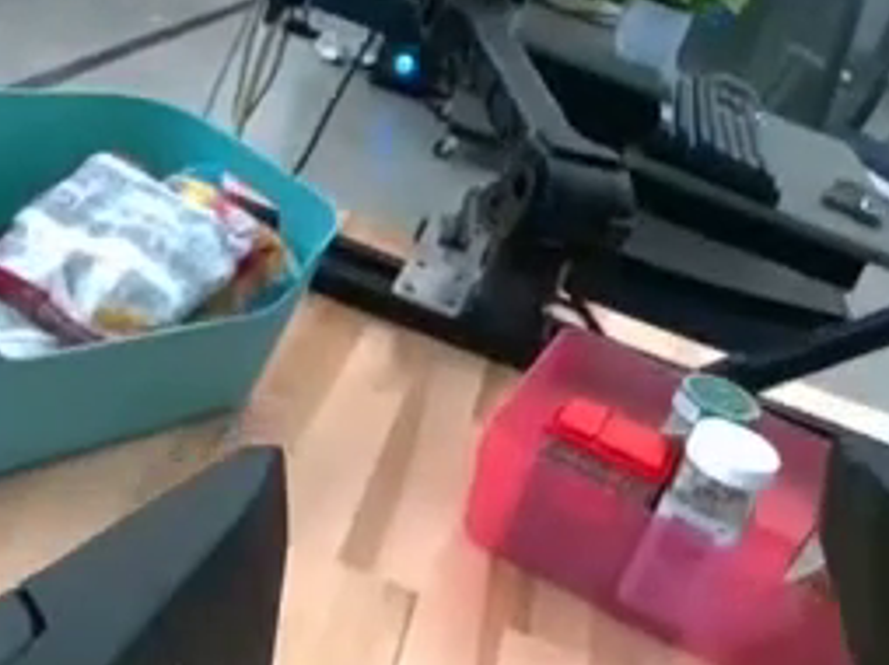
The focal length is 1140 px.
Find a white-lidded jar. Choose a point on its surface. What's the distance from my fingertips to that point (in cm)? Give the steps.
Where the fingertips would meet: pixel (563, 489), depth: about 11.0 cm
White-lidded jar: pixel (733, 460), depth: about 54.9 cm
Forward = object depth - fingertip depth = 54.9 - 11.0 = 43.9 cm
Right of the fingertips: about 12.3 cm
Down from the fingertips: about 6.3 cm
Total distance = sqrt(forward^2 + right^2 + down^2) = sqrt(43.9^2 + 12.3^2 + 6.3^2) = 46.0 cm
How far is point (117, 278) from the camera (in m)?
0.569
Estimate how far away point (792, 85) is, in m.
3.055
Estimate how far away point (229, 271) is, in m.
0.593
